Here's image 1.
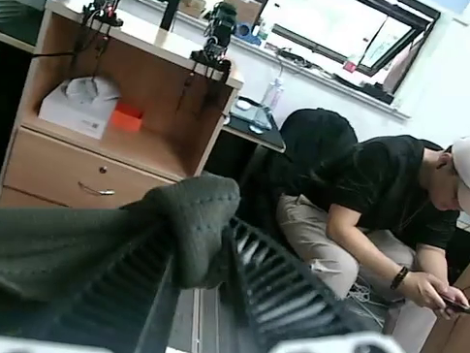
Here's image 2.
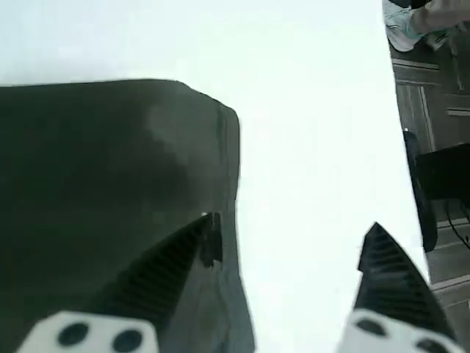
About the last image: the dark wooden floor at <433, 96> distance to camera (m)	1.55
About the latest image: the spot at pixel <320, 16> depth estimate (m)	0.35
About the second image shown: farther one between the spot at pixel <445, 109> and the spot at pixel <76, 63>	spot at pixel <445, 109>
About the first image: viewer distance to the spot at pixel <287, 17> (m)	2.40
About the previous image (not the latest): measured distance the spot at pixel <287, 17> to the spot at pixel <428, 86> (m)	0.89
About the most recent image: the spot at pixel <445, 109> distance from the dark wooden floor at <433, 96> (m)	0.09
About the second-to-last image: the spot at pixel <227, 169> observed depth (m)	2.15
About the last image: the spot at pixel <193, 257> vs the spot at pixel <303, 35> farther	spot at pixel <303, 35>
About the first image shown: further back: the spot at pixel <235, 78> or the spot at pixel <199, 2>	spot at pixel <199, 2>
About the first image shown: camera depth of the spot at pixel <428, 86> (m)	2.46
